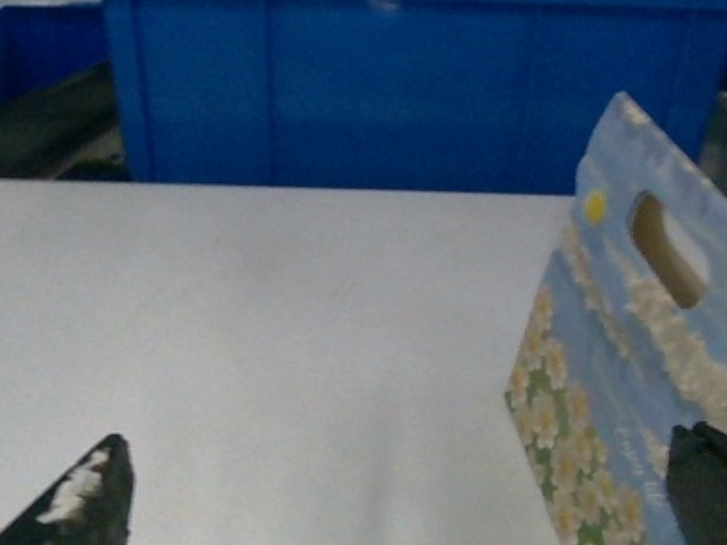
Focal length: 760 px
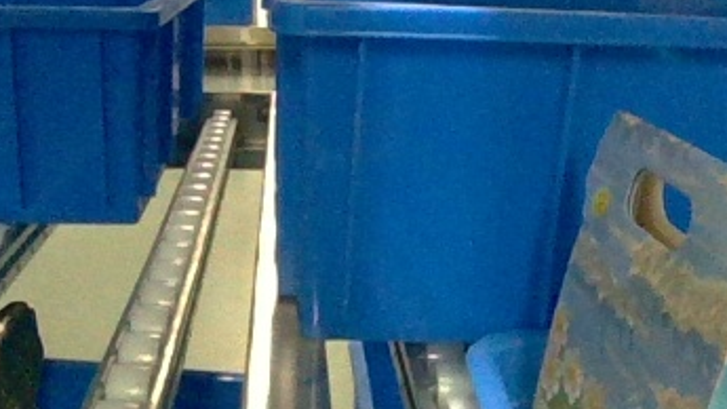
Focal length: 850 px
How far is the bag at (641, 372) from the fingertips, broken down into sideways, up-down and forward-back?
Right 100 millimeters, down 142 millimeters, forward 129 millimeters.
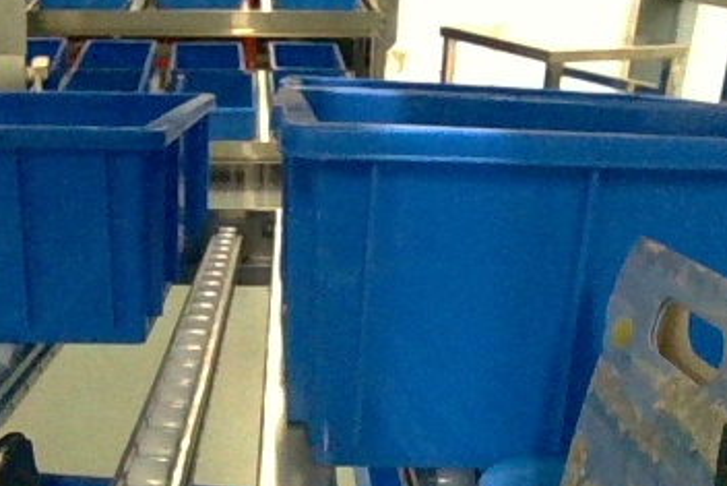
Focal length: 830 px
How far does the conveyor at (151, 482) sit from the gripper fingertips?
387 millimeters.
